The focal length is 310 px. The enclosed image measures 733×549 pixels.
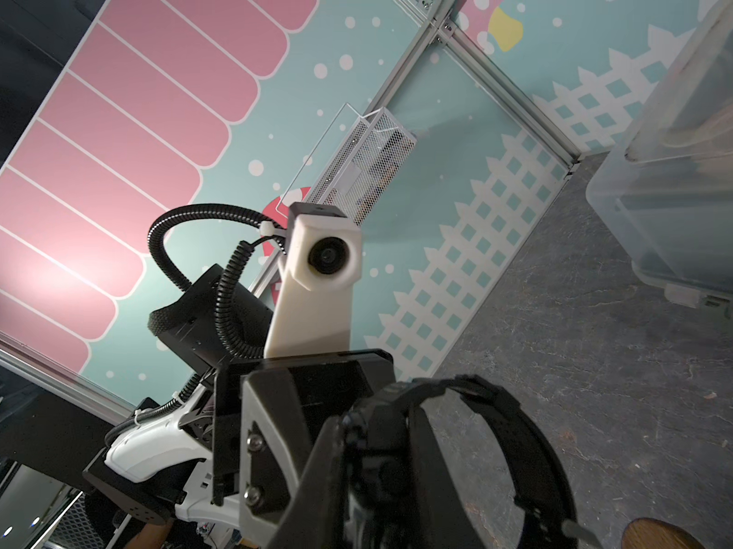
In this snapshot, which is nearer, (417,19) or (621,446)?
(621,446)

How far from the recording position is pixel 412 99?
0.666 metres

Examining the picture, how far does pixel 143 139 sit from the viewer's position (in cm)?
61.7

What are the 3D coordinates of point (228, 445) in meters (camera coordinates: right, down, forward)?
(-0.067, 0.078, 0.153)

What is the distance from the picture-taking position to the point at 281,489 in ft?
0.420

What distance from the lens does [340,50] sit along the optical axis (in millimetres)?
631

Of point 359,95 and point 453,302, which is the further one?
point 453,302

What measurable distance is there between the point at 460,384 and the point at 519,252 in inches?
25.24

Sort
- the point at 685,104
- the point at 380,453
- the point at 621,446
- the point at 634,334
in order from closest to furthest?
the point at 380,453, the point at 685,104, the point at 621,446, the point at 634,334

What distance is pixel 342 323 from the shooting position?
0.162 metres

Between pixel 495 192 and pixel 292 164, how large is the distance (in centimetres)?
47.3

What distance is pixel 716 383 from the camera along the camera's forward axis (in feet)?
0.952

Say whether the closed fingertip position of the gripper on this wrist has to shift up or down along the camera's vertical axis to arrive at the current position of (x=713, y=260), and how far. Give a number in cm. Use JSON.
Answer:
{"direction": "up", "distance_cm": 5.8}

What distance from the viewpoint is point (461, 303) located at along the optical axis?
760 millimetres

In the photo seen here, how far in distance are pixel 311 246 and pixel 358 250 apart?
25 millimetres

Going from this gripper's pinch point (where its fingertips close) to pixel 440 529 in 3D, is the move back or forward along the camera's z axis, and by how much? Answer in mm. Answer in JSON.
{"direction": "back", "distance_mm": 43}

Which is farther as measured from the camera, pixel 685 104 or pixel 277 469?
pixel 685 104

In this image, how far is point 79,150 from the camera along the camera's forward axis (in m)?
0.606

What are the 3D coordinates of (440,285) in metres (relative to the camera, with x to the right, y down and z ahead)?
(0.181, 0.023, 0.746)

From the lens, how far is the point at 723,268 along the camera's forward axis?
0.219m

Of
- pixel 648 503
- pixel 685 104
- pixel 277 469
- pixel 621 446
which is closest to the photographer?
pixel 277 469

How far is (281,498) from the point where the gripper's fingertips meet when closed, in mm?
59

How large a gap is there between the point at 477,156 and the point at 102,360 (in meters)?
0.934

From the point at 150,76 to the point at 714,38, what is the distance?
0.808 meters

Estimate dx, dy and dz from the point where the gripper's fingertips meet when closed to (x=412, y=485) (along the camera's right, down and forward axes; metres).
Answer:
(0.008, -0.005, -0.029)

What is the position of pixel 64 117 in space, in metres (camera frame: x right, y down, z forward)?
(-0.586, -0.285, 0.594)

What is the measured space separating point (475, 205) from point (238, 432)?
696mm
